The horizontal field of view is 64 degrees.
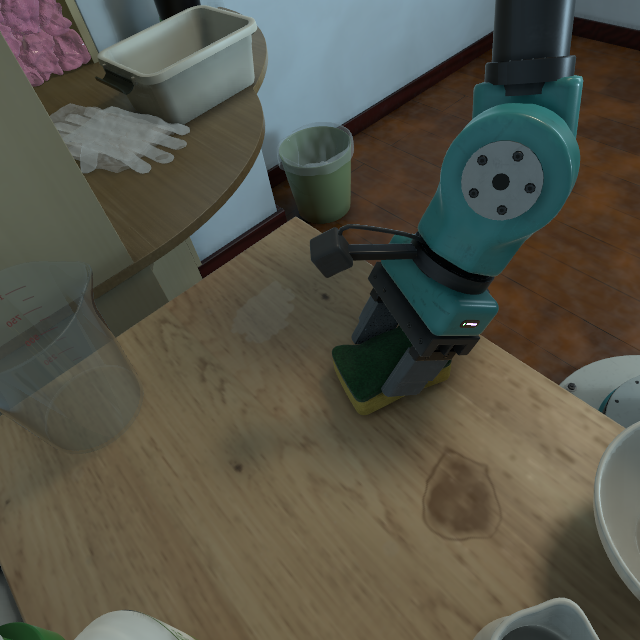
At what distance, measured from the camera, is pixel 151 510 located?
43.7cm

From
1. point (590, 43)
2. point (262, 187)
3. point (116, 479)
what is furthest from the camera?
point (590, 43)

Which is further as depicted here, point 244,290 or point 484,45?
point 484,45

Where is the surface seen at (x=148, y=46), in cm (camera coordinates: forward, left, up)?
(99.0, 33.0, 52.7)

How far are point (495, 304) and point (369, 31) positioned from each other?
193.4 cm

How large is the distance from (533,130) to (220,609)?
1.290ft

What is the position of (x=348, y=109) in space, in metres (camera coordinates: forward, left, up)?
(2.122, -0.118, 0.869)

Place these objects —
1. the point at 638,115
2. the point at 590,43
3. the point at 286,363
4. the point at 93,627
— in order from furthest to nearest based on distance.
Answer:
the point at 590,43, the point at 638,115, the point at 286,363, the point at 93,627

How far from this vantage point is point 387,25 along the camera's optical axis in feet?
6.643

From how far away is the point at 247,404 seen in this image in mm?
490

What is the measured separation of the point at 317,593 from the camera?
379mm

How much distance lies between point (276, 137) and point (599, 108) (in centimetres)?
132.5

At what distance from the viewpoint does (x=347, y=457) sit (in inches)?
17.43

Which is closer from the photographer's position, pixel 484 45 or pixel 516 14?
pixel 516 14

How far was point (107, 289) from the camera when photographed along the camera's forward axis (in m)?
0.715

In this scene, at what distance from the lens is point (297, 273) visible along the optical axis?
0.593 m

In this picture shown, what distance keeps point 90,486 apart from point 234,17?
34.63 inches

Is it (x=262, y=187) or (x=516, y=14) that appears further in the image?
(x=262, y=187)

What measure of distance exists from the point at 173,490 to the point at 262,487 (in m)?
0.079

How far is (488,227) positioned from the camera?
0.344 m

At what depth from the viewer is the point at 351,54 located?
198.0 centimetres

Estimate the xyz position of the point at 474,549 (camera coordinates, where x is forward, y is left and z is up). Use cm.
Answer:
(38.3, -11.5, -17.1)

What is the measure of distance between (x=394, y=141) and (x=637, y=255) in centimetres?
103.1
